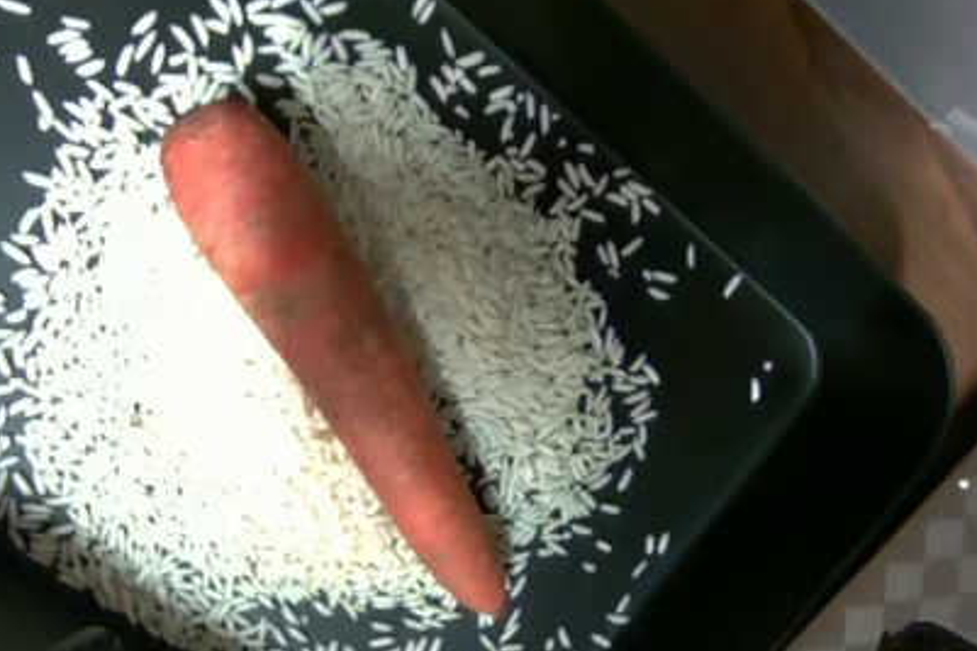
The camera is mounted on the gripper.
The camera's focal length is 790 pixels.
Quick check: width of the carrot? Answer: 2.5 cm
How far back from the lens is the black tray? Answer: 20.8 cm
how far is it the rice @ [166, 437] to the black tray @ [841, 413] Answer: 17.1 cm
